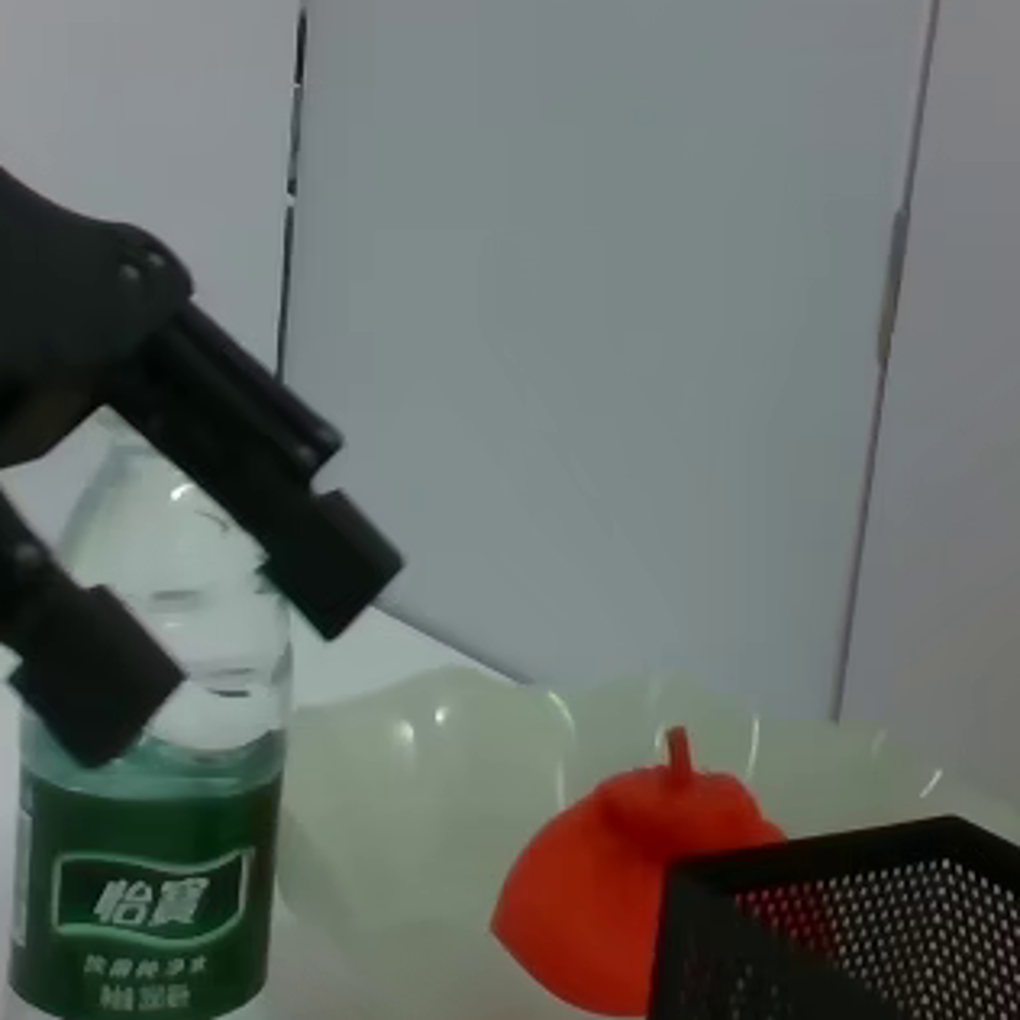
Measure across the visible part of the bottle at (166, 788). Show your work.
True span ≈ 5.8 cm
Opposite edges: (19, 776), (283, 798)
Span in pixels = √((283 - 19)² + (798 - 776)²) = 265 px
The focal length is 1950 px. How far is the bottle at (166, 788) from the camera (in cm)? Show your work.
Distance = focal length · true span / span in pixels = 1950 · 5.8 / 265 = 42.7 cm
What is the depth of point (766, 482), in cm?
67.7
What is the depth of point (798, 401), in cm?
66.1
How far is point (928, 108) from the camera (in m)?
0.61
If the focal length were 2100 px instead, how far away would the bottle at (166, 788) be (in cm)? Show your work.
Distance = focal length · true span / span in pixels = 2100 · 5.8 / 265 = 46.0 cm
